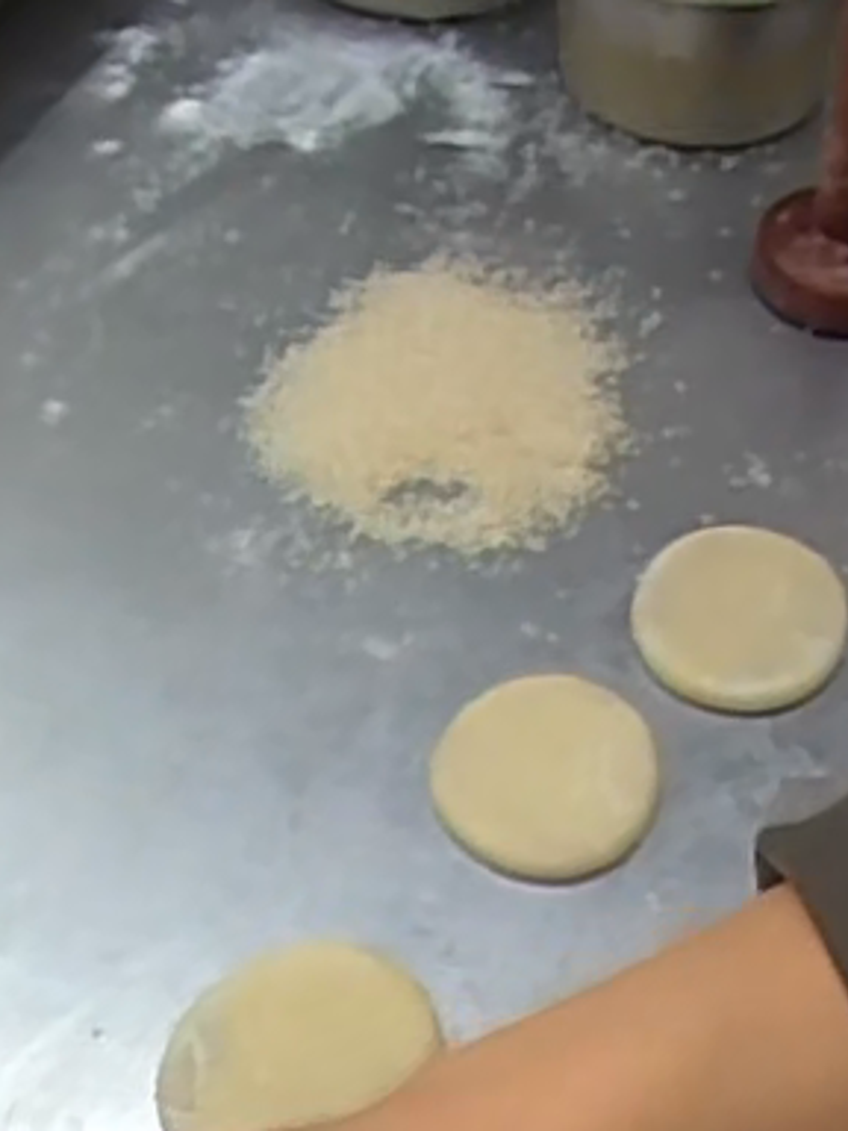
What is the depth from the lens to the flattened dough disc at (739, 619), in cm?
52.0
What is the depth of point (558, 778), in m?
0.469
